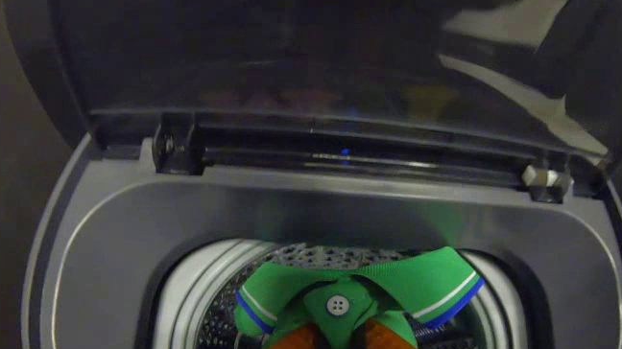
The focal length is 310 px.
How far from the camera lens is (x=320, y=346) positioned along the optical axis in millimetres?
109

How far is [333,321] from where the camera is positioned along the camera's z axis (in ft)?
0.399

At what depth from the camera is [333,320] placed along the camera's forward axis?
0.400ft

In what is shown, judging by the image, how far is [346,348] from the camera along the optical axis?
0.366 feet

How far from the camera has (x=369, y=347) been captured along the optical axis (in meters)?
0.104

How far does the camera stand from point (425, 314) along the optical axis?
0.121 metres

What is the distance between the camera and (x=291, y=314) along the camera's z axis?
0.436 feet

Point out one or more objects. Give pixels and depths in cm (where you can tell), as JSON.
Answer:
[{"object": "green polo shirt", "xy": [396, 285], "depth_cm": 13.2}, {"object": "top-loading washing machine", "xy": [108, 290]}, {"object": "perforated drum", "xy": [204, 328]}]
